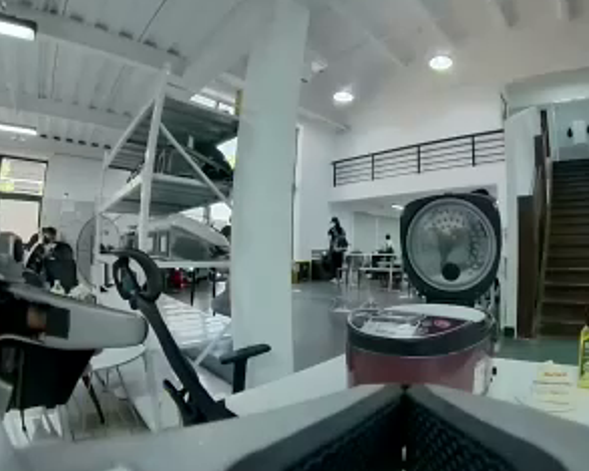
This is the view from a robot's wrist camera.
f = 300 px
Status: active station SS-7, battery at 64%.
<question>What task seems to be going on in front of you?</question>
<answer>You seem to be working at a table with a rice cooker whose lid is open, though the exact step isn't clear.</answer>
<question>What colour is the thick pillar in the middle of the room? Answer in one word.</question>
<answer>White</answer>
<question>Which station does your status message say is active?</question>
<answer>The active station is SS-7.</answer>
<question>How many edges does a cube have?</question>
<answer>Twelve edges</answer>
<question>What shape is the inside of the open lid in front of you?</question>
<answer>The inside of the open lid is round.</answer>
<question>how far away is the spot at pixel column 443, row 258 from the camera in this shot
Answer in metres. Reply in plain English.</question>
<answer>The estimated depth of the spot at pixel column 443, row 258 from the camera is 0.69m.</answer>
